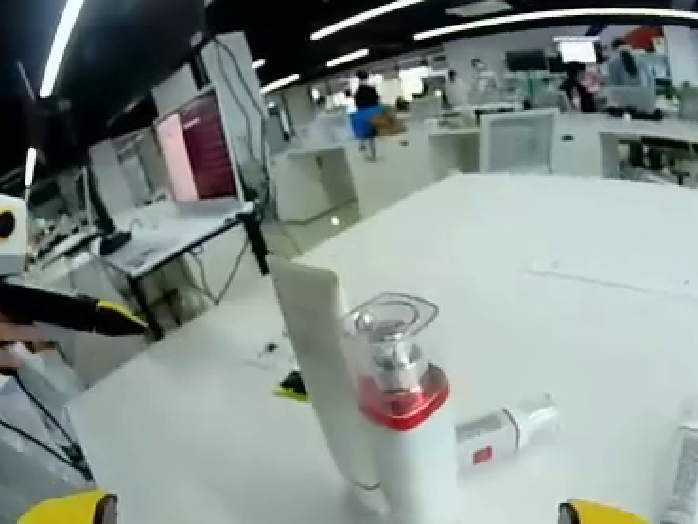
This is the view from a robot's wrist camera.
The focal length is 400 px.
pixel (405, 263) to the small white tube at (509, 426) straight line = 0.407 m.
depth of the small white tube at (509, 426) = 0.257 m.
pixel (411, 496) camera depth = 0.187 m.
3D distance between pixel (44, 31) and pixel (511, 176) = 3.790 m.
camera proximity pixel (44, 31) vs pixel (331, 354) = Pixel (331, 354).
